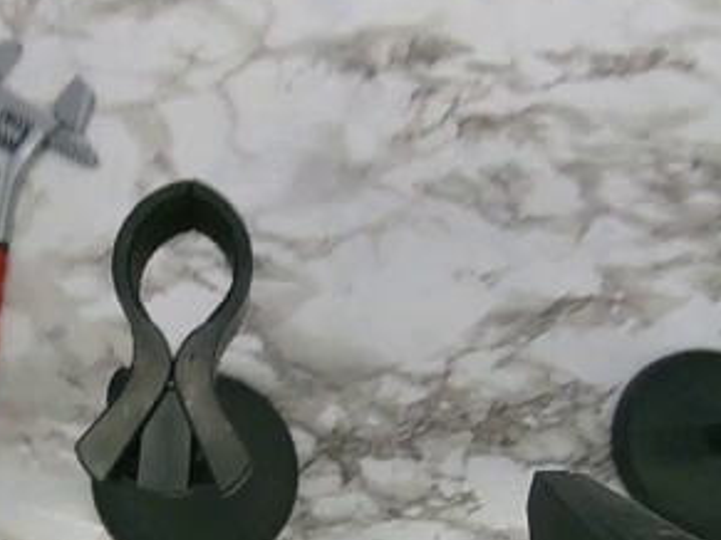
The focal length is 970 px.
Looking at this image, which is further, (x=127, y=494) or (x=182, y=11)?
(x=182, y=11)

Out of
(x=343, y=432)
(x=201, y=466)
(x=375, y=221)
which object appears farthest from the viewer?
(x=375, y=221)

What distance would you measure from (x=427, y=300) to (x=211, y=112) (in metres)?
0.169

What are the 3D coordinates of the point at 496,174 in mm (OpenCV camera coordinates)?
(80, -55, 594)

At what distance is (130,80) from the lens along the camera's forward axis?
22.90 inches

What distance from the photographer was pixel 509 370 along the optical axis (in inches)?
21.81

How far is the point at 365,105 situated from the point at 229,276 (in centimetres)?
13.6

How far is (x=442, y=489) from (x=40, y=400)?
0.224 meters

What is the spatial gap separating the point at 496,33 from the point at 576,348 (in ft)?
0.672

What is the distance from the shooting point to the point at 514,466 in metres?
0.535

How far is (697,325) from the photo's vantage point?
579mm

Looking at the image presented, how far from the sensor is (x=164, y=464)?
0.286 metres

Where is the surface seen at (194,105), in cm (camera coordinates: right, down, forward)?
(-9.9, -9.6, 58.2)

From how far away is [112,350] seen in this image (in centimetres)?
52.6

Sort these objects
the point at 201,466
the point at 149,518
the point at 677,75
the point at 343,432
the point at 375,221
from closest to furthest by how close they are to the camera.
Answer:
the point at 201,466, the point at 149,518, the point at 343,432, the point at 375,221, the point at 677,75

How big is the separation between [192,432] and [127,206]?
0.959ft

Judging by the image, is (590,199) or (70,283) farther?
(590,199)

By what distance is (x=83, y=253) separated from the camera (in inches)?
21.34

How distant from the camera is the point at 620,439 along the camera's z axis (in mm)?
539

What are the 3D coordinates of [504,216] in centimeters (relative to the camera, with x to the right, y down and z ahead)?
(8.4, -3.0, 58.5)

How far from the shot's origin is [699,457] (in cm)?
53.4

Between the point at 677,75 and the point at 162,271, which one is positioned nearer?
the point at 162,271

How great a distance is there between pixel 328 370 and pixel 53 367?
15.1 centimetres
